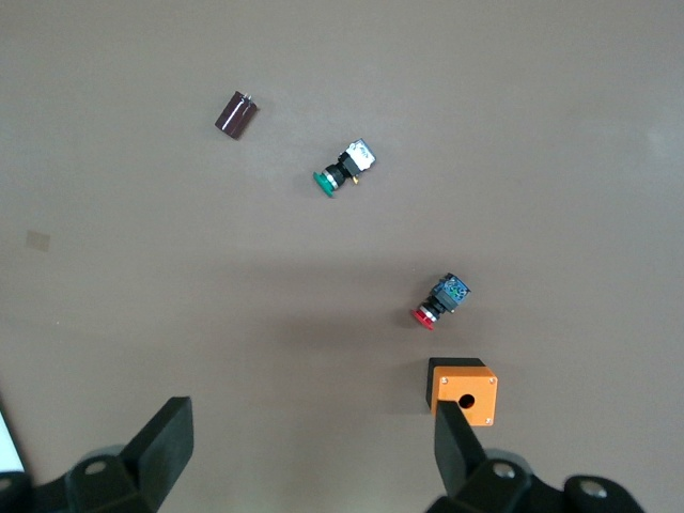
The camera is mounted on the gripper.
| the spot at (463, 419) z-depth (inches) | 5 |
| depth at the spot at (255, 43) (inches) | 20 |
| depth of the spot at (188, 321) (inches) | 23 |
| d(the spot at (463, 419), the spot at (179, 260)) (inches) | 20 |
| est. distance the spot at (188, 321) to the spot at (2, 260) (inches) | 10 |
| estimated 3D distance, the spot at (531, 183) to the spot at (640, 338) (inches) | 11 |
